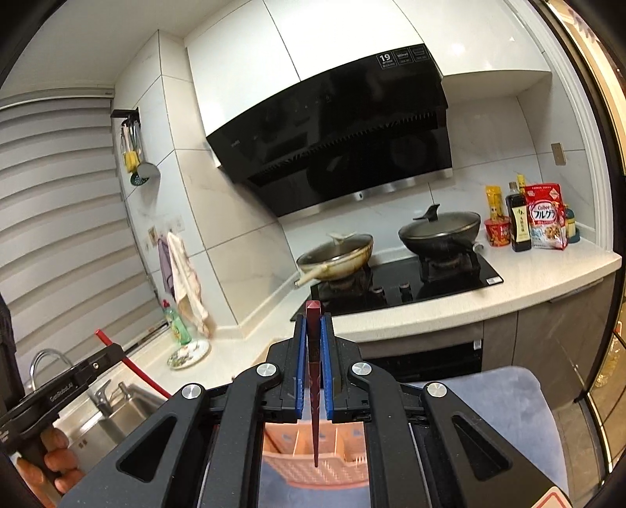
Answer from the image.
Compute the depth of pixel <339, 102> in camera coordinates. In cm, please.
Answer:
approximately 67.5cm
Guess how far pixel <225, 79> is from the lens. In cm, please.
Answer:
approximately 73.0cm
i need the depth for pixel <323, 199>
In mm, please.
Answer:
approximately 1109mm
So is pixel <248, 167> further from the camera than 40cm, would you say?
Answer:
yes
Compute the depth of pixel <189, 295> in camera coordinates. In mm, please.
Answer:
approximately 830mm
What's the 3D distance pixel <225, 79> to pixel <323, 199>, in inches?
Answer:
approximately 28.3in
